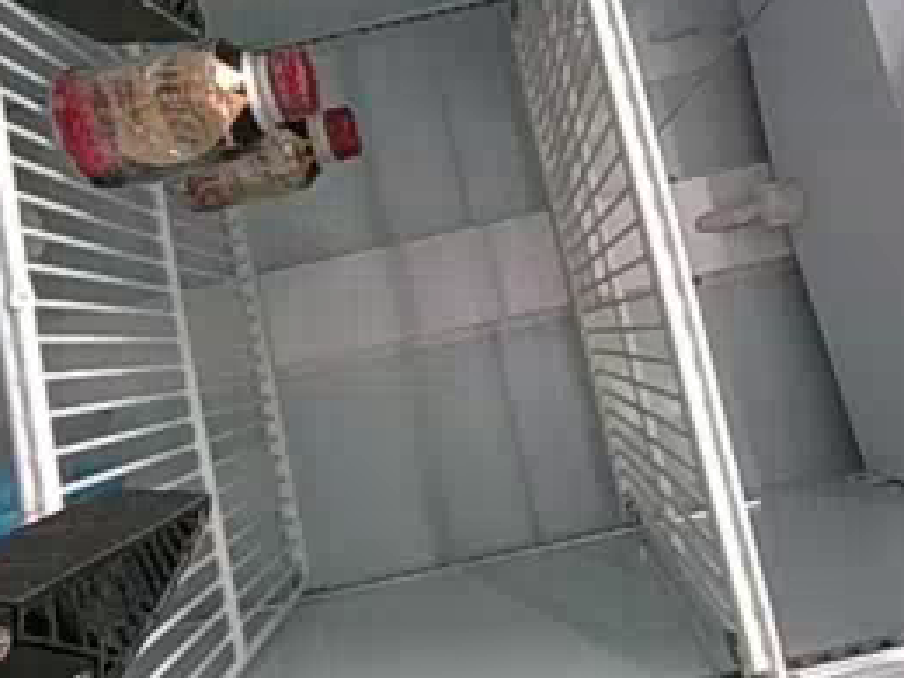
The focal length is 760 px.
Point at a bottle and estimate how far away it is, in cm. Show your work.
Pixel: (318, 140)
Edge pixels: (195, 211), (353, 122)
Size in pixels = √((353 - 195)² + (211 - 122)²) = 181 px
True size ≈ 12.8 cm
Distance = focal length · true size / size in pixels = 760 · 12.8 / 181 = 53.7 cm
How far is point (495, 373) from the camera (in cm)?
65.6
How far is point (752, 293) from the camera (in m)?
0.658
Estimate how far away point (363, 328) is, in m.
0.653
